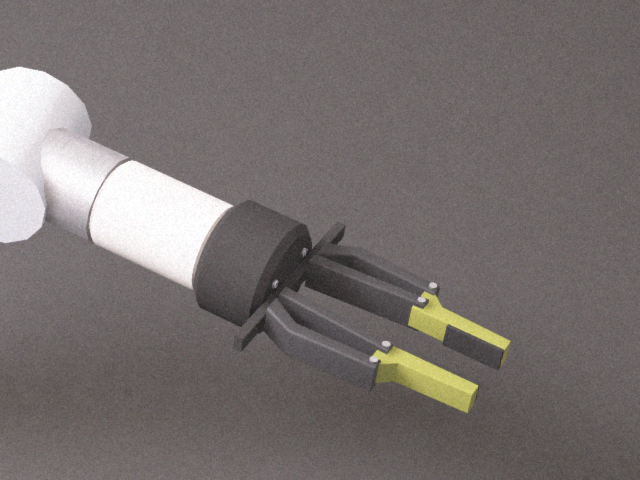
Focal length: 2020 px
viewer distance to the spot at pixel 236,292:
1.1 m.
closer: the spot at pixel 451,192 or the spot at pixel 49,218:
The spot at pixel 49,218.
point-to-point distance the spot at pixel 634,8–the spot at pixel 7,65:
0.5 m.
